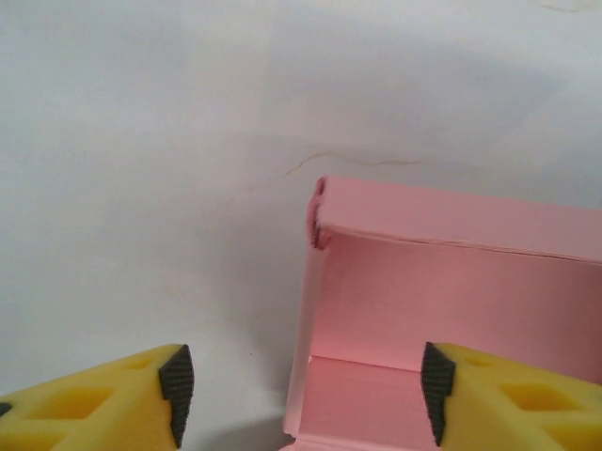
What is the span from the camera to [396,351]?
0.611 feet

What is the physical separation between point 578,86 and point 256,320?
1.085ft

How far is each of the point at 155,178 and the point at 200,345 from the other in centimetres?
9.4

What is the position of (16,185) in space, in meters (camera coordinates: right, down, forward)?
(-0.147, -0.020, 0.189)

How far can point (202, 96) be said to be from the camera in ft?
0.76

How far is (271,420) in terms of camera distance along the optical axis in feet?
0.57

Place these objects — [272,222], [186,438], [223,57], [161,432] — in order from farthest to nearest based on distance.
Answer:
[223,57], [272,222], [186,438], [161,432]

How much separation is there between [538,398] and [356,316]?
0.364ft

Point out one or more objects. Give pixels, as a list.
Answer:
- paper box (451,283)

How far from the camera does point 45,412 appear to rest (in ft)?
0.21

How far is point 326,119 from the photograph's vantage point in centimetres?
24.4

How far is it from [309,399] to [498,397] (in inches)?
4.74

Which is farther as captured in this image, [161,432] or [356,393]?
[356,393]

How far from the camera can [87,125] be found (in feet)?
0.69

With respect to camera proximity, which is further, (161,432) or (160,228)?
(160,228)

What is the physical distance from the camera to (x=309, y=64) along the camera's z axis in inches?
10.20

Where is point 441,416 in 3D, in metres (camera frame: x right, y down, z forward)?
(0.033, 0.045, 0.085)

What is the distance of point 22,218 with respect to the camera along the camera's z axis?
184 millimetres
